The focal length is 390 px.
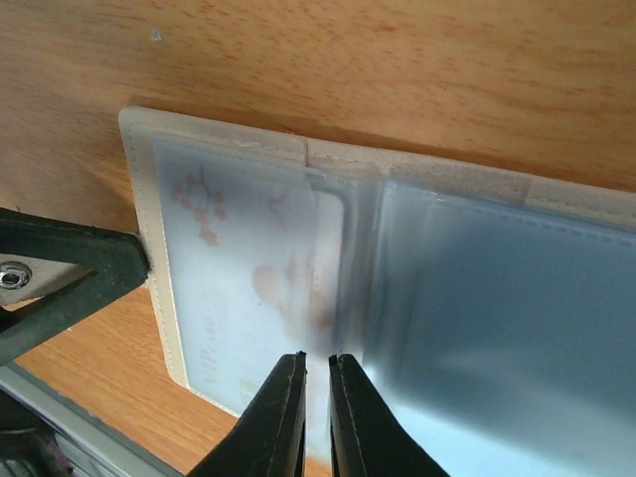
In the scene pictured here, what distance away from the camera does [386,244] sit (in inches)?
3.29

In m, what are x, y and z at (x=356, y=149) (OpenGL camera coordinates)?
(0.008, 0.018, -0.081)

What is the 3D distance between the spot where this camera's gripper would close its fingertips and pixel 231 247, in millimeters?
39

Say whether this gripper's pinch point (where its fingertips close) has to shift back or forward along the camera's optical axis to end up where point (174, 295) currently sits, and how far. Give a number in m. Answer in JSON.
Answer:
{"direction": "forward", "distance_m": 0.031}

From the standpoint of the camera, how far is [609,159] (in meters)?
0.063

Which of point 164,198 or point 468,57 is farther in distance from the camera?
point 164,198

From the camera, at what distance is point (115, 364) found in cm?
17.8

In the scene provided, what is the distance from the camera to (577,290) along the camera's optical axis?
0.228ft

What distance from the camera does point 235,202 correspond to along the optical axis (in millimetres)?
97

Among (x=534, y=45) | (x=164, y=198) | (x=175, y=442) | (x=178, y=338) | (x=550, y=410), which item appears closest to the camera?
(x=534, y=45)

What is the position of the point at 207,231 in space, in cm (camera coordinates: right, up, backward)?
(-2.9, 0.1, -10.6)

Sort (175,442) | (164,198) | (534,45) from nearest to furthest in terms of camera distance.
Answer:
(534,45) < (164,198) < (175,442)

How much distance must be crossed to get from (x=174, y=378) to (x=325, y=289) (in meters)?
0.093

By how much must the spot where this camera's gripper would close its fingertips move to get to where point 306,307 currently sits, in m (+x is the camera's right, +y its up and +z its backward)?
(-0.003, 0.016, -0.005)

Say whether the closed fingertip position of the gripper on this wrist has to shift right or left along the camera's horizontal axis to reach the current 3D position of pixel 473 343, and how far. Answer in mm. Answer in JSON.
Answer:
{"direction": "right", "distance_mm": 33}

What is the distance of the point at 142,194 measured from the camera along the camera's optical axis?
0.375 ft

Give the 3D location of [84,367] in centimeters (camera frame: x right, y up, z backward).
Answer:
(-11.7, -6.7, -19.6)

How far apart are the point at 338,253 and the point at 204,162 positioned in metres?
0.041

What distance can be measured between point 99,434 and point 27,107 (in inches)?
8.16

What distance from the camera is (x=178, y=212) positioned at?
4.29 inches

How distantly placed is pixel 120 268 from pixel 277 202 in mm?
64

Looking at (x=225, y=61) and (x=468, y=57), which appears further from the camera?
(x=225, y=61)

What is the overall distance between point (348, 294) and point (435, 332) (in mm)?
21

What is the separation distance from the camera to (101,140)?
11.8 centimetres

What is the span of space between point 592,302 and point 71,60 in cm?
14.0

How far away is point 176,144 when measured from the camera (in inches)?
3.94

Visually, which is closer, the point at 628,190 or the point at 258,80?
the point at 628,190
